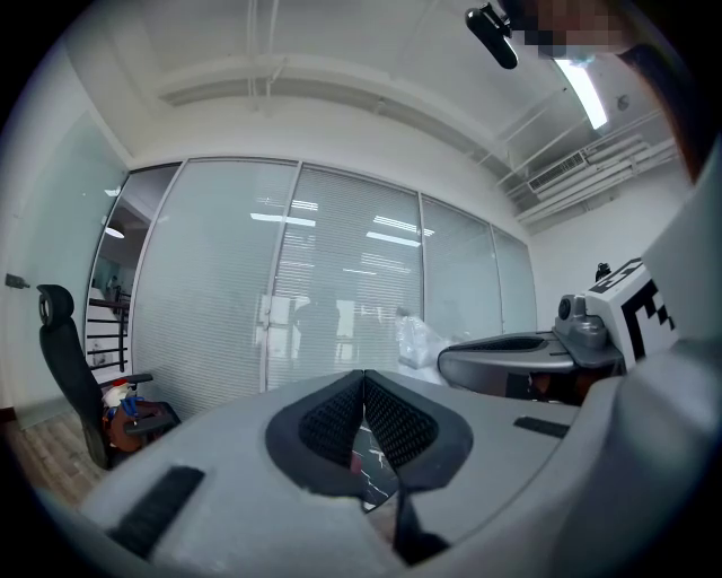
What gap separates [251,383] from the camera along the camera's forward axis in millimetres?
827

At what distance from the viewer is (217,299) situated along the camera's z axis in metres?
0.84

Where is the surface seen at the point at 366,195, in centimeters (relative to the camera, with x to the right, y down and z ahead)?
(3.6, -74.1, 128.0)

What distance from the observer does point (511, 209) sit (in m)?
2.04

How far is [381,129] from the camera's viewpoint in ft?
4.92

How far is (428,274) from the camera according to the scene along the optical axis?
1.30 m

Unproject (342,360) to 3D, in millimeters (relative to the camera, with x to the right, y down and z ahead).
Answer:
(-121, 464, 1015)

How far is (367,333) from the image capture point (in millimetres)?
1089

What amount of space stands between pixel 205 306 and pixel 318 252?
2.612ft

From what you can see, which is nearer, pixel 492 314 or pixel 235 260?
pixel 235 260

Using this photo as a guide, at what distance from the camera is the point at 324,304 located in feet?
3.43

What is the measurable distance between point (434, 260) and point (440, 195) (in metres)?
0.76

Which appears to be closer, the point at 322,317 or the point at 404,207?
the point at 322,317

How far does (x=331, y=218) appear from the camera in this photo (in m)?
1.16

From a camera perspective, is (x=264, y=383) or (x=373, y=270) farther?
(x=373, y=270)

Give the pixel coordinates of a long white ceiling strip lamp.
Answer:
(584,89)

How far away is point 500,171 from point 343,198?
2747 millimetres

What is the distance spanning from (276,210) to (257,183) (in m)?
0.30
